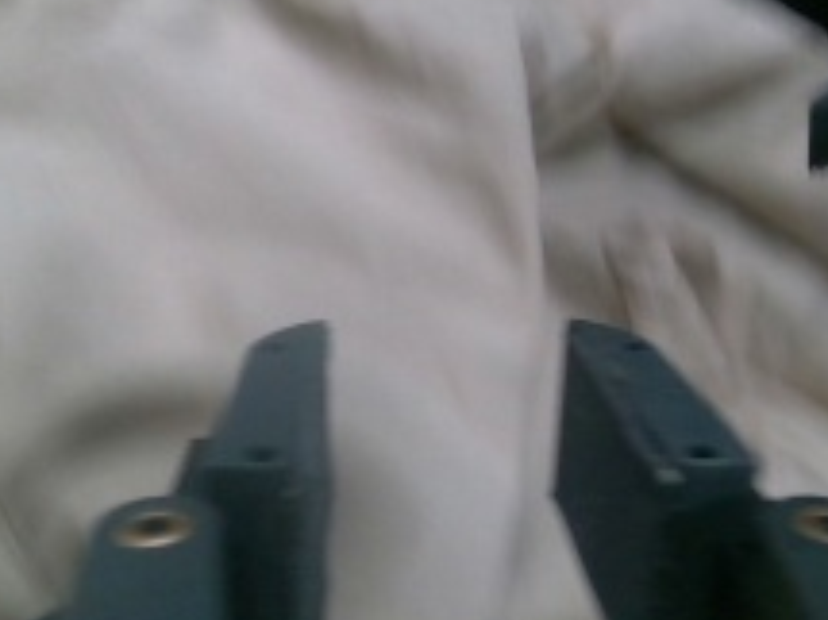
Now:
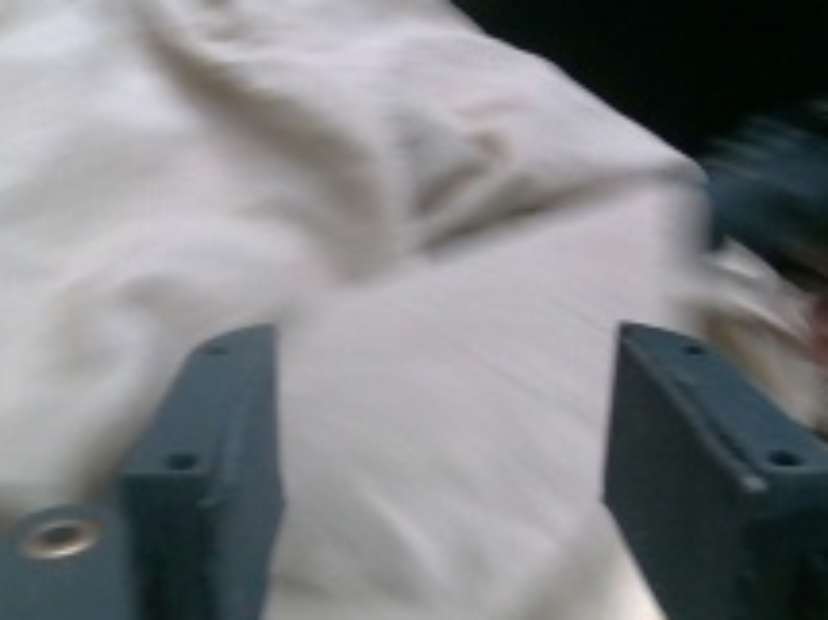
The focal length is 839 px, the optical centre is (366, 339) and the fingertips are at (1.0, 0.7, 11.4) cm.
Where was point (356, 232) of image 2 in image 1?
[472, 165]
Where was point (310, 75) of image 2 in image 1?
[419, 26]
